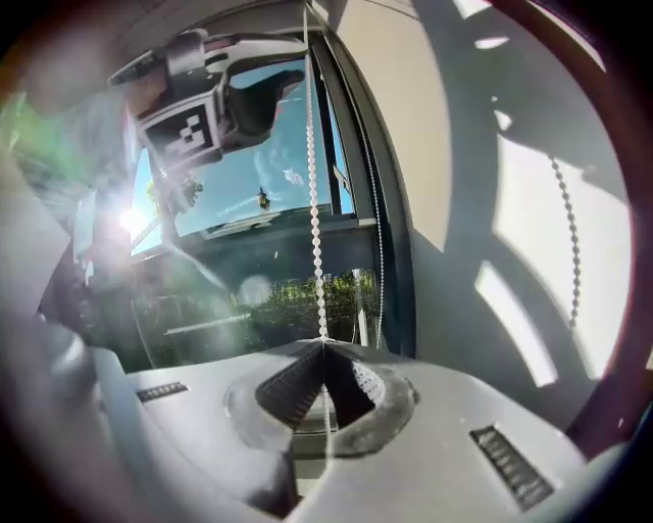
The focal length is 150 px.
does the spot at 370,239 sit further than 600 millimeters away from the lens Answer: No.
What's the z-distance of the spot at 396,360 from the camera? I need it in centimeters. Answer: The range from the camera to the spot at 396,360 is 7.1 centimeters.
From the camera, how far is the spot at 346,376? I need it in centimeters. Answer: In this image, the depth of the spot at 346,376 is roughly 7.7 centimeters.
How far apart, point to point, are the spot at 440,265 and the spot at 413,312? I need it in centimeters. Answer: The Euclidean distance from the spot at 440,265 to the spot at 413,312 measures 10.3 centimeters.
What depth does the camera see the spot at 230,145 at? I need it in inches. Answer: The estimated depth of the spot at 230,145 from the camera is 4.4 inches.
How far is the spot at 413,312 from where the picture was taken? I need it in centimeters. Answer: The distance from the camera to the spot at 413,312 is 23.2 centimeters.
